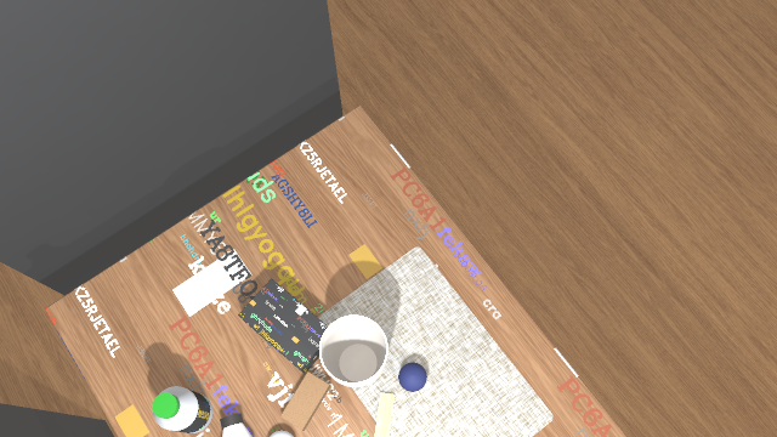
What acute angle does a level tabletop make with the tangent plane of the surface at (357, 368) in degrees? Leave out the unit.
0

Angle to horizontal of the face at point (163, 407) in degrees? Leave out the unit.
0

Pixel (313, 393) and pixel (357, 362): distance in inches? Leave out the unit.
3.0

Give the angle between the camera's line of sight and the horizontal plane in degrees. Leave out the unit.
71

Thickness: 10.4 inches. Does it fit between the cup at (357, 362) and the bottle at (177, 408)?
No

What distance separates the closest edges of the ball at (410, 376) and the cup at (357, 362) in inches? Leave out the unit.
1.0

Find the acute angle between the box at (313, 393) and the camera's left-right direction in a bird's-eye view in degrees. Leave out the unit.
60

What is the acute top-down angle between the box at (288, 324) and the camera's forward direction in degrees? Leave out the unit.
49

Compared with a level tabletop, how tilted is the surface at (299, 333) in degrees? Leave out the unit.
0

